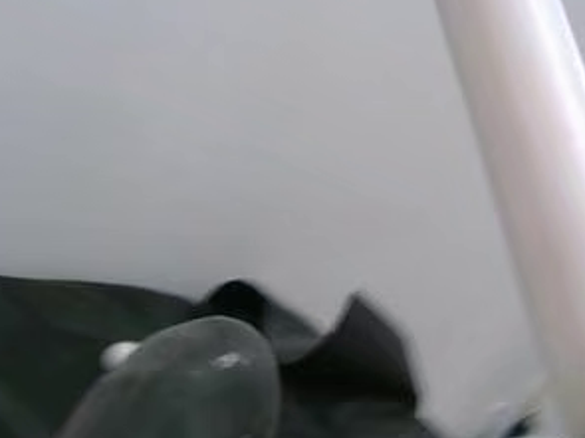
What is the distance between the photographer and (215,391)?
0.080m

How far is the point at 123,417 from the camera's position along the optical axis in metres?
0.071

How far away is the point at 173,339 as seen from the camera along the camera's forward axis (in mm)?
88

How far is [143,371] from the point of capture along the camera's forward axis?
0.079m

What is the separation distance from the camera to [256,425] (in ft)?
0.283
